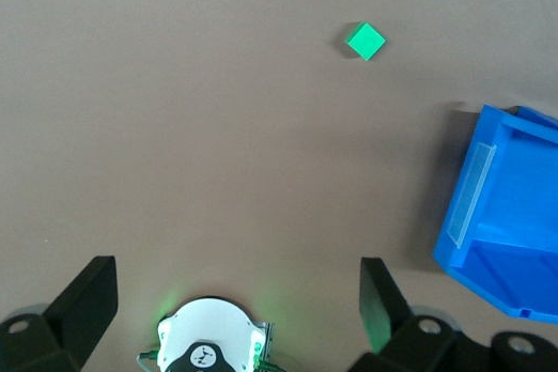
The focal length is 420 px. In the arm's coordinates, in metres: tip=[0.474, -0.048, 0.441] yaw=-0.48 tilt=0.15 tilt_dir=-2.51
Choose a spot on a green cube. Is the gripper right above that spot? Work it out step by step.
Green cube: pixel (365, 40)
Spot straight below the gripper: (278, 103)
Error right in the picture ≈ 0.112 m
Error up in the picture ≈ 0.086 m
Picture right, in the arm's axes = (cos(yaw), sin(yaw)) = (cos(-0.48), sin(-0.48)) = (0.887, -0.462)
Picture up, in the arm's axes = (-sin(yaw), cos(yaw)) = (0.462, 0.887)
Move = error right × picture right + error up × picture up = 0.112 × (0.887, -0.462) + 0.086 × (0.462, 0.887) = (0.139, 0.025) m
Goal = tip + move = (0.474, -0.048) + (0.139, 0.025) = (0.613, -0.023) m
Length of the move = √(0.139² + 0.025²) = 0.141 m
Lined up (within 0.02 m)? 0.141 ≥ 0.02, so no
